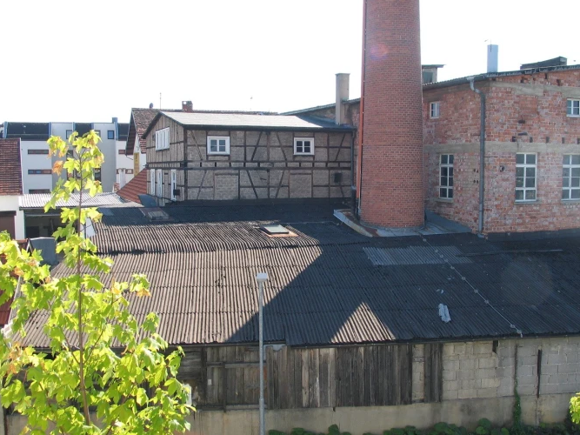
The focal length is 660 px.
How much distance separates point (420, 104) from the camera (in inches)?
792

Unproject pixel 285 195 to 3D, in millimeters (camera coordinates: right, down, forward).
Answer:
(-166, -850, 25402)

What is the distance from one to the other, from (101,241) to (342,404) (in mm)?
7924

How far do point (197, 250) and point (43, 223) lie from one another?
18.5m

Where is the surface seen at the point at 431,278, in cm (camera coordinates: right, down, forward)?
(345, 149, 1607)

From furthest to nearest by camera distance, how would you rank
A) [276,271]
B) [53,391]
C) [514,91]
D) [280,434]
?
[514,91]
[276,271]
[280,434]
[53,391]

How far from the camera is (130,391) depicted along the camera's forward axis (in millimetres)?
6796

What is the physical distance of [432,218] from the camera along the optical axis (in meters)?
21.1

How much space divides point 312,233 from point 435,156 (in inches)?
203

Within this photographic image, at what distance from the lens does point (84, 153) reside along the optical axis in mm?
7043

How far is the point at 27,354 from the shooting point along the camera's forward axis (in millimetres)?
6653

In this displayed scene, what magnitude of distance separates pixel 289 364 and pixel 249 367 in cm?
81

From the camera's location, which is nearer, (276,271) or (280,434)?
(280,434)

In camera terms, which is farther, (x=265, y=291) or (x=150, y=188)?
(x=150, y=188)

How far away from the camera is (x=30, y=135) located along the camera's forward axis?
5734 cm

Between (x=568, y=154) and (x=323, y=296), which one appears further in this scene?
(x=568, y=154)

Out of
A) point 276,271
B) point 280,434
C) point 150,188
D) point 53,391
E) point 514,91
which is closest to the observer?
point 53,391

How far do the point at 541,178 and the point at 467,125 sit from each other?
2772 mm

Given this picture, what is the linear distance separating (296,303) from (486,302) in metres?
4.37

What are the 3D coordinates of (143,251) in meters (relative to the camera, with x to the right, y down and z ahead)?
(-3.74, 0.88, 16.87)

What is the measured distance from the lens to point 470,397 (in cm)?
1397

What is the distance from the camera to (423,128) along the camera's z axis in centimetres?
2188

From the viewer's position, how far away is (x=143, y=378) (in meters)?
6.76
